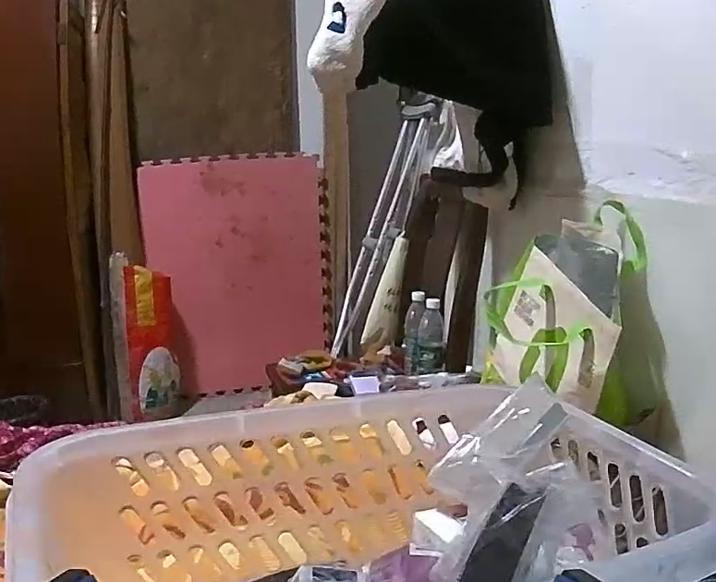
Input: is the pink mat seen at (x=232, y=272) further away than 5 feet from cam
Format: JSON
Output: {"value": true}
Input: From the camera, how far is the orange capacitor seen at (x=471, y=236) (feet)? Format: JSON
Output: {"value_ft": null}
